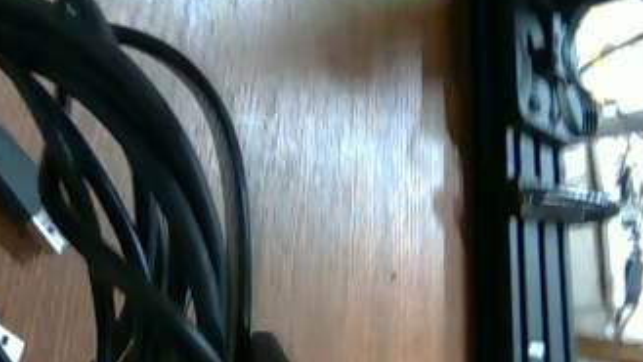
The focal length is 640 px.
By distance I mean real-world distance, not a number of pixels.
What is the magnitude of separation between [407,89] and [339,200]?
7.8 cm

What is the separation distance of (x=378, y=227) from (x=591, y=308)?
228.9 centimetres

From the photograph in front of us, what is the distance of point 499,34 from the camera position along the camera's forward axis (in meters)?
0.350

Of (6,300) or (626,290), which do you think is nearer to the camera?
(6,300)

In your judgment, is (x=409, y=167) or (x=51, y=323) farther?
(x=409, y=167)

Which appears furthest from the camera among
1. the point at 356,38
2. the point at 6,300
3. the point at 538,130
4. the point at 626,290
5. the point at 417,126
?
the point at 626,290

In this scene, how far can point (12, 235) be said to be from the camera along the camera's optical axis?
0.174 metres

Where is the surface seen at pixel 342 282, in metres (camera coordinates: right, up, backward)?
(0.008, -0.041, -0.265)

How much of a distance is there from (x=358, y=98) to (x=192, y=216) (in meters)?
0.199

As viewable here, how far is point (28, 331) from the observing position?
174 millimetres

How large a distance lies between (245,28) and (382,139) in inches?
3.38

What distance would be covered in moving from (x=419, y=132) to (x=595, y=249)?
7.671 ft

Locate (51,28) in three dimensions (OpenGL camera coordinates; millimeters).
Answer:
(-43, 24, -96)

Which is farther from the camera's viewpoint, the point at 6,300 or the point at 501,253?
the point at 501,253

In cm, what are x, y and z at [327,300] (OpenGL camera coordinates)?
(0.1, -4.7, -25.8)

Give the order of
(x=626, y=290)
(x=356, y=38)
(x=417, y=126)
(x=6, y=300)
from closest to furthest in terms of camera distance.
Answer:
(x=6, y=300)
(x=356, y=38)
(x=417, y=126)
(x=626, y=290)

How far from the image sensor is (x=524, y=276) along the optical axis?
1.067 feet

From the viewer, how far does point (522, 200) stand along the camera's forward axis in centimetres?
32.7

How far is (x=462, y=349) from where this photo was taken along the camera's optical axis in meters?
0.315

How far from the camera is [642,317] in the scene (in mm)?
2557

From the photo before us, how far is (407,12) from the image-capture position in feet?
1.071

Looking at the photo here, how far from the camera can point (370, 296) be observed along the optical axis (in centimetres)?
27.6

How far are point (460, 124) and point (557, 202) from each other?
0.203 ft
